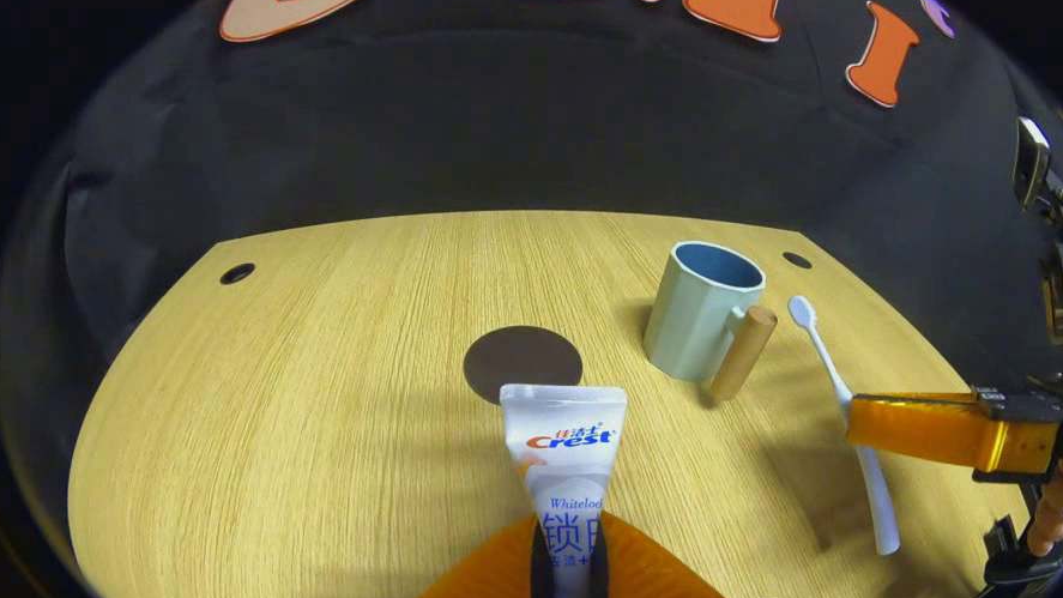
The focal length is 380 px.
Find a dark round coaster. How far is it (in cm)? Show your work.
Position in the image: (521, 354)
Opposite edges: (465, 374), (574, 347)
Span in pixels = sqrt((574 - 465)**2 + (374 - 347)**2) = 112 px
Real span ~ 9.7 cm
Depth = focal length * real span / span in pixels = 380 * 9.7 / 112 = 32.9 cm
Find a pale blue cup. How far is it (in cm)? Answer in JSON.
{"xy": [681, 357], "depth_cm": 30.8}
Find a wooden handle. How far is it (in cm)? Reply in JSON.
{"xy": [750, 339], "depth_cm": 24.1}
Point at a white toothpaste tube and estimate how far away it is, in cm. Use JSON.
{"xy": [563, 459], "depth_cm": 13.2}
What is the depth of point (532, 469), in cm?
13.1
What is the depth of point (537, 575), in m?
0.098
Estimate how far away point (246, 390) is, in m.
0.254
